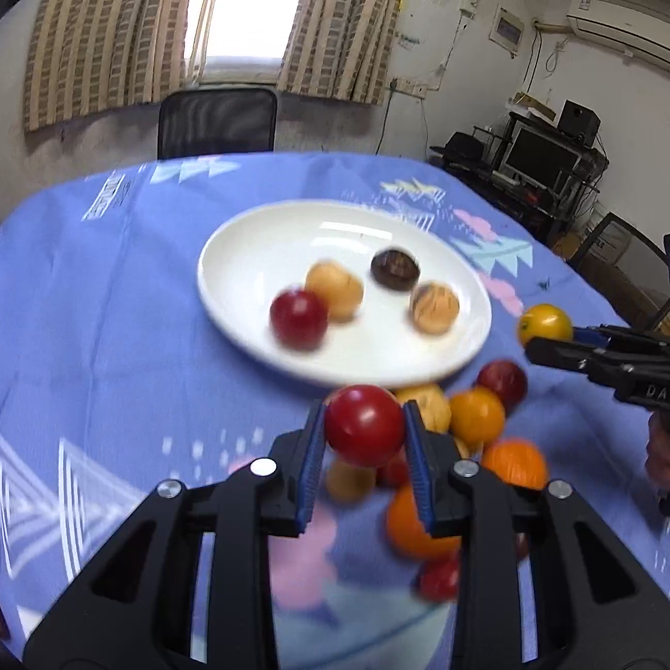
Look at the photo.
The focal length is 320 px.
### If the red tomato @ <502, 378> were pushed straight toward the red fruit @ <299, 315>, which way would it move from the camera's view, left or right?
left

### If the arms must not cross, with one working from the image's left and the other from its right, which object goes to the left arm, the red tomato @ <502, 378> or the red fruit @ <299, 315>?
the red fruit

